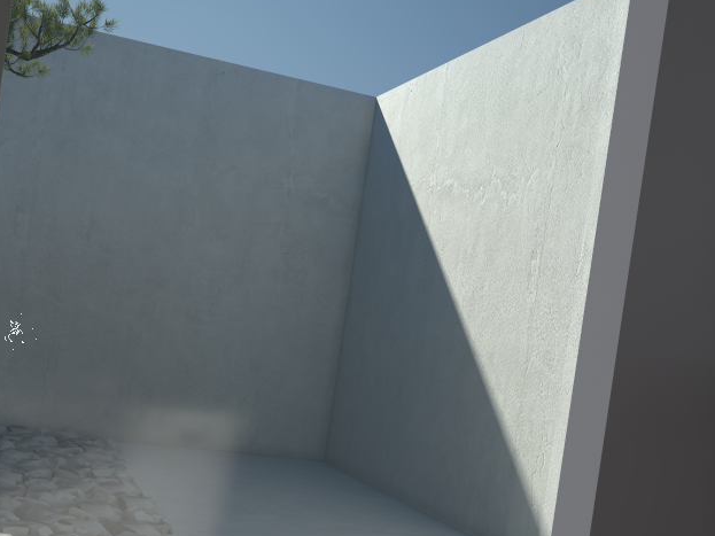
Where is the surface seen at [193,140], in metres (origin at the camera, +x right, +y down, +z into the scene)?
(-0.22, -0.17, 1.35)

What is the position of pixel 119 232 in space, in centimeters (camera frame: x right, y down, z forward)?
(-31, -5, 132)

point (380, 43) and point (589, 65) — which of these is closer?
point (380, 43)

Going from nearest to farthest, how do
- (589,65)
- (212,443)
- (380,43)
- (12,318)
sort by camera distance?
(12,318)
(212,443)
(380,43)
(589,65)

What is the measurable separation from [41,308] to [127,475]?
0.80 feet

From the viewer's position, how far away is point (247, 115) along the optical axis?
1.38m

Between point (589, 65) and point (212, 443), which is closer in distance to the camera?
point (212, 443)

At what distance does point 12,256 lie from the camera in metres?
1.27

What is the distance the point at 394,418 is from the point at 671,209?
50 centimetres

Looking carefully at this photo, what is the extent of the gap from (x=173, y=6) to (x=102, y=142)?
201mm

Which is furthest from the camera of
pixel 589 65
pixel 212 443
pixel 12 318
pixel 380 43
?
pixel 589 65

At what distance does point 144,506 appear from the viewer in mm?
1320

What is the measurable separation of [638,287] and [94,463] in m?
0.79

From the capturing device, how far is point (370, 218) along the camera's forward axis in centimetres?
144

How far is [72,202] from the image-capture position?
1299mm

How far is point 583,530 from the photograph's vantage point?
143cm

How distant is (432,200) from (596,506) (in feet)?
1.63

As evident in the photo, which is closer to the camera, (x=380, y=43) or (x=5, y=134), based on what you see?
(x=5, y=134)

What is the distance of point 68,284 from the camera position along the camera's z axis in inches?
51.0

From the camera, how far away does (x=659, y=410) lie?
146 centimetres

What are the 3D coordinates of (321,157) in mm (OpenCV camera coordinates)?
(-49, -150, 1413)

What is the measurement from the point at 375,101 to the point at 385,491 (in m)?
0.55

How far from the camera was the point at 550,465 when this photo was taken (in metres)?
1.53
